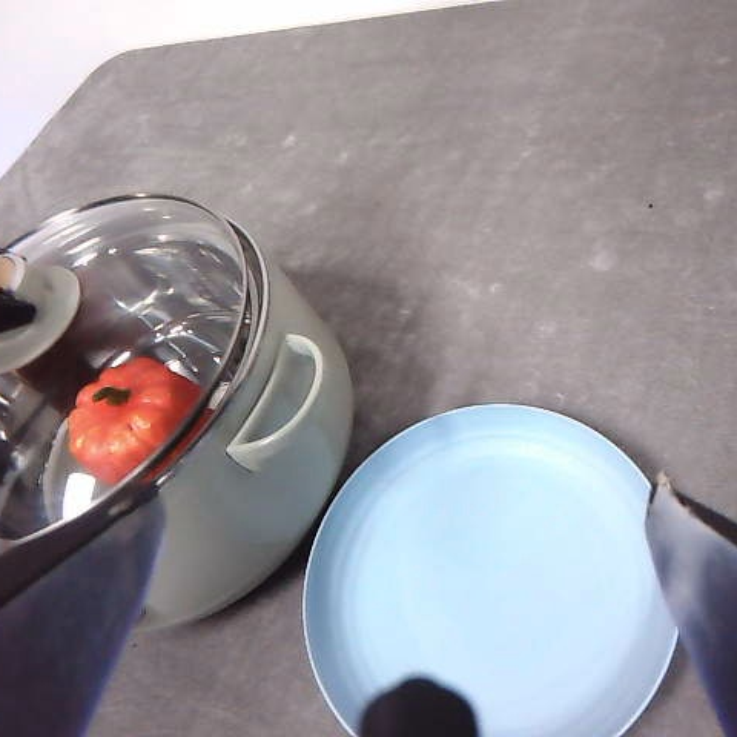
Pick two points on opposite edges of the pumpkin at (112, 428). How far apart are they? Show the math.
Actual span ≈ 7.4 cm
Edge pixels: (80, 465), (168, 367)
Apparent span = sqrt((168 - 80)^2 + (465 - 367)^2) = 132 px
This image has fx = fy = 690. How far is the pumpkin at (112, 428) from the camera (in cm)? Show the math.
Distance = focal length * actual span / apparent span = 690 * 7.4 / 132 = 38.7 cm
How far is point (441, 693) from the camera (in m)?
0.357
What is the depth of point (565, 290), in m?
0.475
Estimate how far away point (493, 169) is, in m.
0.566
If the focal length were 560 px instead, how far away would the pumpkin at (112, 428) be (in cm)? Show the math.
Distance = focal length * actual span / apparent span = 560 * 7.4 / 132 = 31.4 cm
